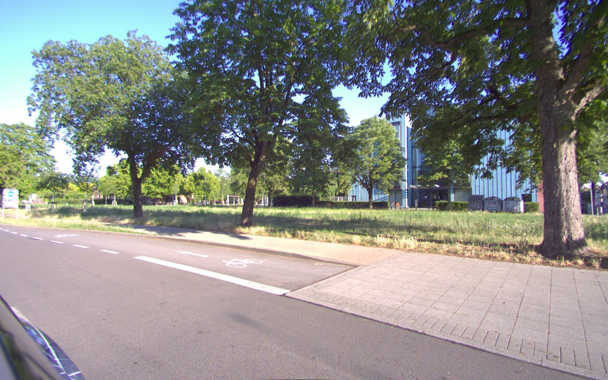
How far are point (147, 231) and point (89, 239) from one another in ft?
7.82

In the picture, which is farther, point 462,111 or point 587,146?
point 462,111

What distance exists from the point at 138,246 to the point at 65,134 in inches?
434

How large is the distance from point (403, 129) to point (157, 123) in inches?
1528

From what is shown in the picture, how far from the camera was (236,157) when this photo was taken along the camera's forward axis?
529 inches

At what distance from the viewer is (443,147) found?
13.0 metres

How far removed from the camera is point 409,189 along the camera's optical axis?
47.7m

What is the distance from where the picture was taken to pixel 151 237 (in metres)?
11.6

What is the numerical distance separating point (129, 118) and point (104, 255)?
11727 millimetres

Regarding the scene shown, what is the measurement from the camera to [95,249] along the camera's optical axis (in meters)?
9.34

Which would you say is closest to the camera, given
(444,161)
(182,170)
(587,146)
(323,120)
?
(587,146)

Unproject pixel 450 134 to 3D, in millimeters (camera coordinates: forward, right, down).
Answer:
(11638, 5552, -1963)

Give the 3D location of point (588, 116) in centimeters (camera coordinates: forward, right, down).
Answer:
(694, 636, -155)

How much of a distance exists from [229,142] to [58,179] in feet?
101

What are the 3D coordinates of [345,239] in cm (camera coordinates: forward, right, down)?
(947, 140, 147)

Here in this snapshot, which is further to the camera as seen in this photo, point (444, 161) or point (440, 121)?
point (444, 161)

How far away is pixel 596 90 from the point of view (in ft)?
20.5

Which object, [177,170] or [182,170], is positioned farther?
[182,170]

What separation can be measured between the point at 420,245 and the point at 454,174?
25.8 meters

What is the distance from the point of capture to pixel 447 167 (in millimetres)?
29871

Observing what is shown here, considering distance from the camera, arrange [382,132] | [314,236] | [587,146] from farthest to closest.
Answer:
1. [382,132]
2. [314,236]
3. [587,146]

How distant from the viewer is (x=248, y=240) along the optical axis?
9.93 meters

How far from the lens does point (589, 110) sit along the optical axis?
7.02 m
